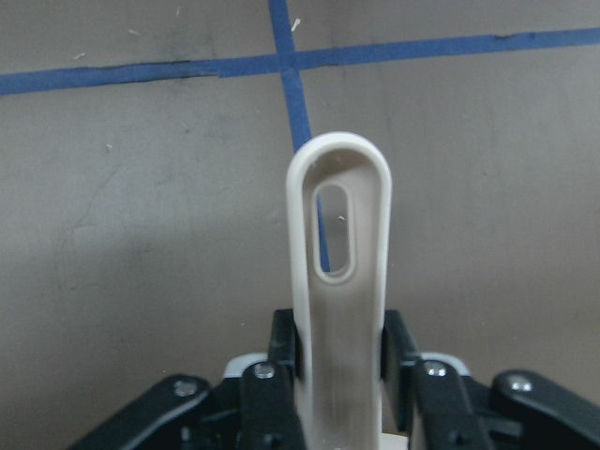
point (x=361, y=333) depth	16 centimetres
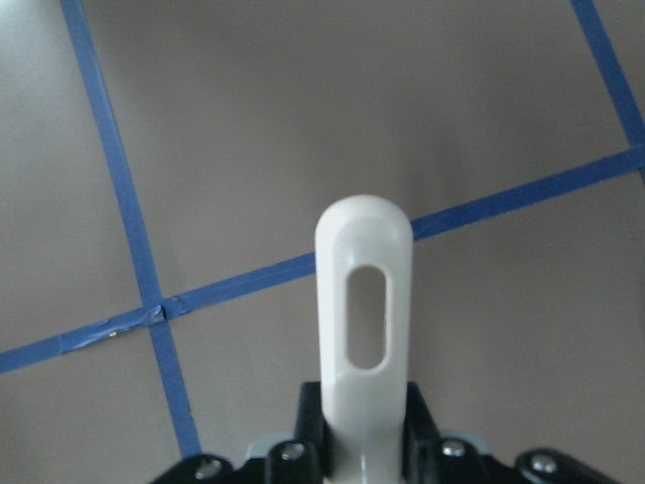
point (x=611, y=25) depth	22 centimetres
